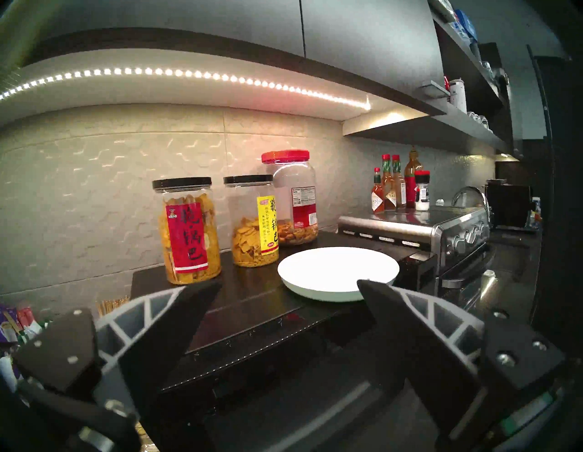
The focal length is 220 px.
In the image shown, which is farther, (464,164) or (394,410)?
(464,164)

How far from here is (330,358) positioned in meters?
0.260

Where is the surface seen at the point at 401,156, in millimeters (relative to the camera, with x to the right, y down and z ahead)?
(518, -321, 993)

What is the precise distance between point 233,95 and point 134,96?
0.205m

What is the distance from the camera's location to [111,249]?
43.7 centimetres

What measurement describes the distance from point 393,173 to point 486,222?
1.083 ft

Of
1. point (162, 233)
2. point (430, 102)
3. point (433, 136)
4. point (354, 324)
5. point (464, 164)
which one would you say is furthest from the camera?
point (464, 164)

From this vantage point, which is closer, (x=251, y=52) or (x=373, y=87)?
(x=251, y=52)

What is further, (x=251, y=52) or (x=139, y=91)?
(x=139, y=91)

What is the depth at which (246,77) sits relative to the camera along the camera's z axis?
1.198ft

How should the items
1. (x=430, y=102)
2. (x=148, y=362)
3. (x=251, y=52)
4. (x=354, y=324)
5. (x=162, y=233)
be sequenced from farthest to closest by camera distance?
(x=430, y=102), (x=162, y=233), (x=354, y=324), (x=251, y=52), (x=148, y=362)

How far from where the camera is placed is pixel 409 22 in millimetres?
372

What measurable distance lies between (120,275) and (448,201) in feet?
5.630

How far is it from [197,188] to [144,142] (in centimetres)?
24.0

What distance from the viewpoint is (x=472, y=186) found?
168.1 centimetres

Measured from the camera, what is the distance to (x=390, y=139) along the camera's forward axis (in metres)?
0.876

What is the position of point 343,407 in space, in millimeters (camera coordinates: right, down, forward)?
(82, 278, 300)

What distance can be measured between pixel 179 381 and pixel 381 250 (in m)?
0.424

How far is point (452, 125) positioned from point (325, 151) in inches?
16.38

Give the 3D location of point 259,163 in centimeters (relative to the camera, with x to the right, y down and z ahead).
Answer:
(-8.5, -17.0, 61.0)

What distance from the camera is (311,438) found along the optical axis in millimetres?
269

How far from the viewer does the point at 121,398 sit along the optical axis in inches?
1.95

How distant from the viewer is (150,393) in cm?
6.3
